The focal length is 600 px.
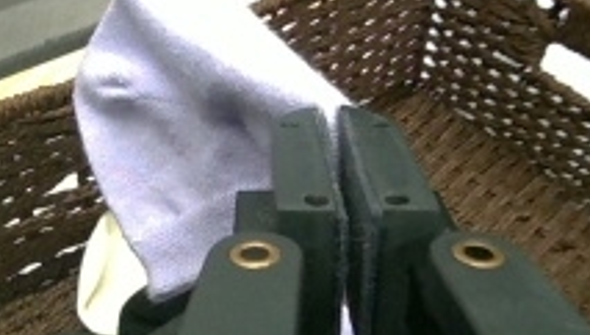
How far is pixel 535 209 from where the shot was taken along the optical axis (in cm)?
35.4

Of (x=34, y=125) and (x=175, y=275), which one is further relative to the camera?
(x=34, y=125)

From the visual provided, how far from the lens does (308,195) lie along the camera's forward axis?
0.083 m

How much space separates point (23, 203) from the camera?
0.899ft

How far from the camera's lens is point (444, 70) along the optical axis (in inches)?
15.50

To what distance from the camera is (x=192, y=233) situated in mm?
159

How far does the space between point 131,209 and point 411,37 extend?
271 millimetres

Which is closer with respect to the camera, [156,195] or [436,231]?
[436,231]

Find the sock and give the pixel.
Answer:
[184, 125]

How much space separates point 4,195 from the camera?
0.873 feet

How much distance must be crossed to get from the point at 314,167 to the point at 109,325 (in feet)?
0.709

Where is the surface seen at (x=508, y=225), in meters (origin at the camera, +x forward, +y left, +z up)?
(0.347, -0.119, -0.032)

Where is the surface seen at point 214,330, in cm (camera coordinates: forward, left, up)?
(6.0, 0.8, -1.6)

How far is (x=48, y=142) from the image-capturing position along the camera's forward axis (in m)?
0.265

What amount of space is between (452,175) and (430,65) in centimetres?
8.1

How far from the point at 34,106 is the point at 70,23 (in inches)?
56.36

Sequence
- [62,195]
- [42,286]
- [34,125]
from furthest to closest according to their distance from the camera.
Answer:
[42,286] → [62,195] → [34,125]

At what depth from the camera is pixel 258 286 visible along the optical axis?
0.218 feet
